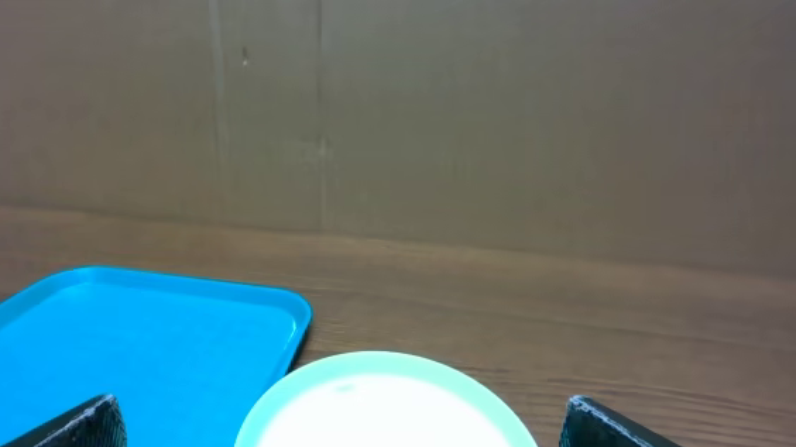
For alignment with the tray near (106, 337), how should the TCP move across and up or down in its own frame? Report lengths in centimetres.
left 21.6 centimetres, down 17.3 centimetres
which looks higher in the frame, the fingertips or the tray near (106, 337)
the tray near (106, 337)
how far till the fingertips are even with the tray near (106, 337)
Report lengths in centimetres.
27.3 centimetres
